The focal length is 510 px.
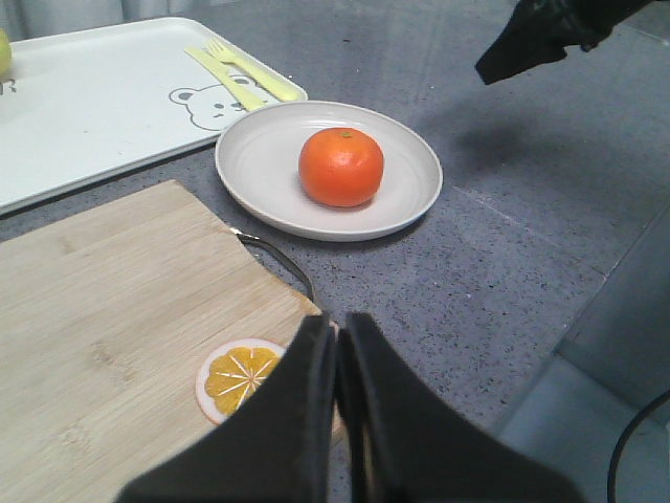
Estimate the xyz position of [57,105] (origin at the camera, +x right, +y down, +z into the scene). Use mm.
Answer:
(-270, -119, 501)

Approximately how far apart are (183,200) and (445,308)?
213 mm

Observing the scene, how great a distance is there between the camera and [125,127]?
1.596 feet

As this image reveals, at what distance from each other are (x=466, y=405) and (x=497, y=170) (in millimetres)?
274

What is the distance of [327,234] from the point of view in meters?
0.38

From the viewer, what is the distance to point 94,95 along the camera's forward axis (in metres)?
0.52

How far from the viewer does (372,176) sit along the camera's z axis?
415mm

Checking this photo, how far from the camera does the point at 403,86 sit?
0.63 m

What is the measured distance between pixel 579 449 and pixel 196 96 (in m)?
1.18

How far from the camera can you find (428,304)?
0.37 metres

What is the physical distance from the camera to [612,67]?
2.485 feet

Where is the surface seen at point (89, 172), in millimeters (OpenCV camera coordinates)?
(-197, -45, 414)

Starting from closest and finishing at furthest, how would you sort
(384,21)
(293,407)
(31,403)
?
(293,407), (31,403), (384,21)

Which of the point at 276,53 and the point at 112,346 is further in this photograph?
the point at 276,53

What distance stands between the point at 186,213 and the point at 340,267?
0.12 m

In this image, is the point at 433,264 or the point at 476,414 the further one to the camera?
the point at 433,264

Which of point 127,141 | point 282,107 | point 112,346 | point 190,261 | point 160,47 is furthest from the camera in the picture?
point 160,47

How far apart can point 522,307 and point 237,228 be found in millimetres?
224

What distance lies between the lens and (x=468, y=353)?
0.34 metres

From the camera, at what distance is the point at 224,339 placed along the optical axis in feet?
1.01

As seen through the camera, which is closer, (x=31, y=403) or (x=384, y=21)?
(x=31, y=403)

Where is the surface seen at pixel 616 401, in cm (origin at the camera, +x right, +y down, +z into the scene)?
(71.3, 44.1, 131.7)

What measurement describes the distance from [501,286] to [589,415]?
1101 mm
